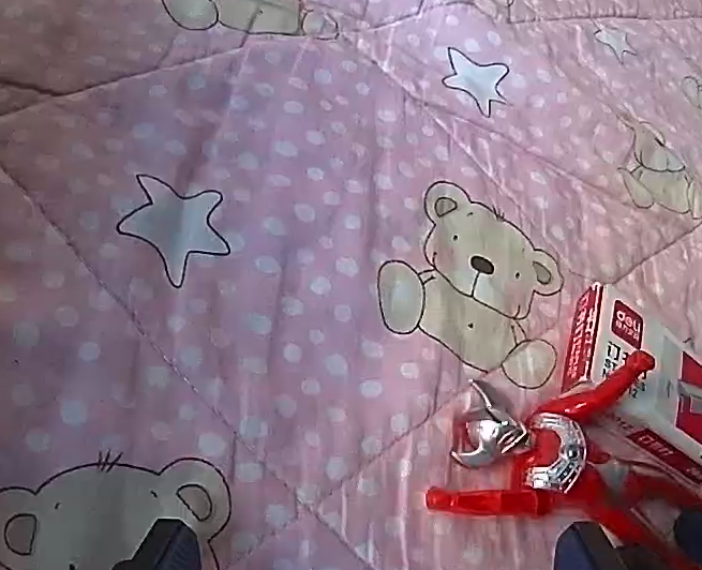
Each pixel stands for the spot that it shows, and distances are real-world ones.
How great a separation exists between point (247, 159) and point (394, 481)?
9.2cm

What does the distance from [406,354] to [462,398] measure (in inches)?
0.76

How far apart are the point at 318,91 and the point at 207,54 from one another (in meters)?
0.036

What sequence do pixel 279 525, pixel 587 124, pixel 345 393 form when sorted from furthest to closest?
pixel 587 124, pixel 345 393, pixel 279 525

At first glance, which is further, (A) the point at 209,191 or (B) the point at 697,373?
(B) the point at 697,373

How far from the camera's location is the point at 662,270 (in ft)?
0.776

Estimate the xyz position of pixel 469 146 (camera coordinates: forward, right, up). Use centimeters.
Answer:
(21.6, 3.9, 4.7)

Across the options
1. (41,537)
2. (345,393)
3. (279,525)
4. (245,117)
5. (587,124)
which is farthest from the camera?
(587,124)

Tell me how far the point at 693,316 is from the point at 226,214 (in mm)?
185

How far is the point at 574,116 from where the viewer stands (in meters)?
0.241

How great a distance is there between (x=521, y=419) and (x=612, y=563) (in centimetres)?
7.9

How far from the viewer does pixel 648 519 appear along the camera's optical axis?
183 millimetres

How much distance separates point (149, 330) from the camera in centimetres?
14.2

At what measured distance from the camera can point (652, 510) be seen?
185mm

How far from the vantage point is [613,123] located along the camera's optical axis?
0.819 ft

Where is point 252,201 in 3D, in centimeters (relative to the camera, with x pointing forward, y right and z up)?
(16.7, -2.5, 2.2)

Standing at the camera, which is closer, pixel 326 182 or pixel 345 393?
pixel 345 393

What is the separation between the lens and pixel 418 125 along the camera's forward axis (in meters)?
0.208

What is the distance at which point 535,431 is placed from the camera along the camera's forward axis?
16.8 cm

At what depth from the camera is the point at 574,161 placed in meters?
0.236

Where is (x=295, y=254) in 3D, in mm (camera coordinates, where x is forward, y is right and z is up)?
(166, -14, 8)

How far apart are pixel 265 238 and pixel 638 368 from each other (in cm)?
10.9

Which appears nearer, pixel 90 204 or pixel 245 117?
pixel 90 204
